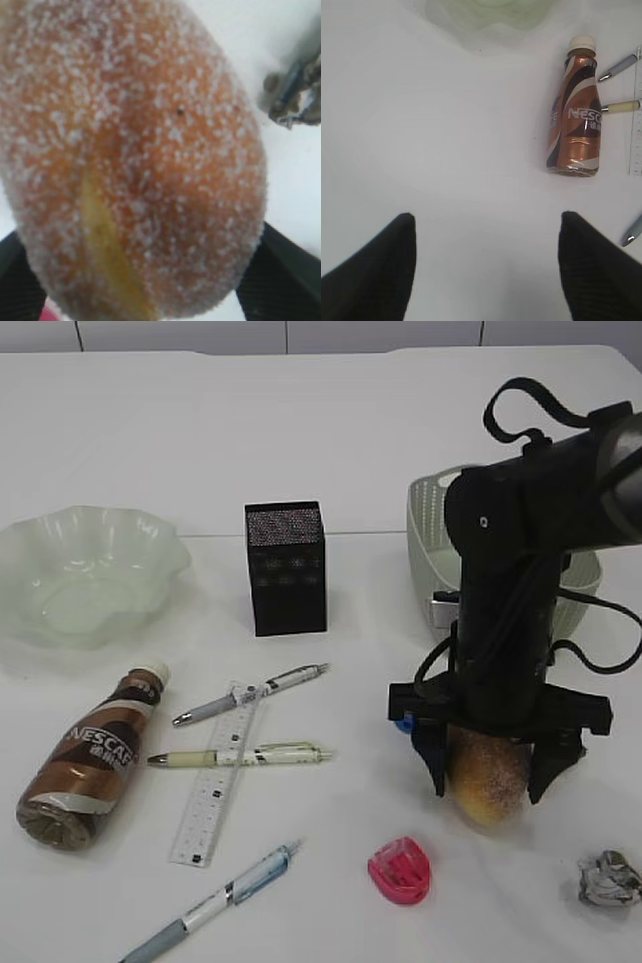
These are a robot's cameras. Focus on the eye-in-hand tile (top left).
The gap between the jaw tips and the sugar-dusted bread seen at (128, 154) is about 6 cm.
